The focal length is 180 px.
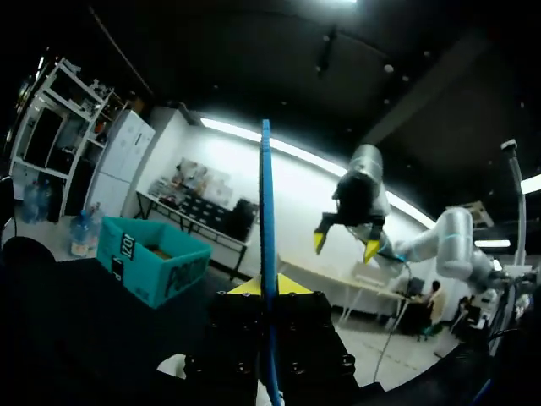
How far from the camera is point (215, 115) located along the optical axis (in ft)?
9.838

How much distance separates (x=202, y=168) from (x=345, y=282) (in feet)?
10.775

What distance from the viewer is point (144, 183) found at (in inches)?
113.95

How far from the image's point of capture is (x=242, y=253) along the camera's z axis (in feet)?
9.738

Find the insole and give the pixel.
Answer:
[267,253]

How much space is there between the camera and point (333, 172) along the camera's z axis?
3.066 metres

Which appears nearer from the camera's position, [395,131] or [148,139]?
[395,131]

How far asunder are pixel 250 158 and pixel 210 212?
1.301 meters

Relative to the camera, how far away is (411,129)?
77.75 inches

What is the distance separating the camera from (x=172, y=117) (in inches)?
111.41

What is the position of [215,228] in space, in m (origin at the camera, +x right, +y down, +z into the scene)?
(-0.896, 0.341, 2.751)

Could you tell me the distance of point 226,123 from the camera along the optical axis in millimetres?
2865

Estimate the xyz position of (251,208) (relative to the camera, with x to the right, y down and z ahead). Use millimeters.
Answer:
(-310, 16, 2804)

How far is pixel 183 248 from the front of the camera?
29.42 inches

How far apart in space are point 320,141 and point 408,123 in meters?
1.658

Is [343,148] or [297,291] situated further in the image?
[343,148]

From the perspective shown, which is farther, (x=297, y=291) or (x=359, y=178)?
(x=359, y=178)

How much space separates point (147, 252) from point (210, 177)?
10.096ft
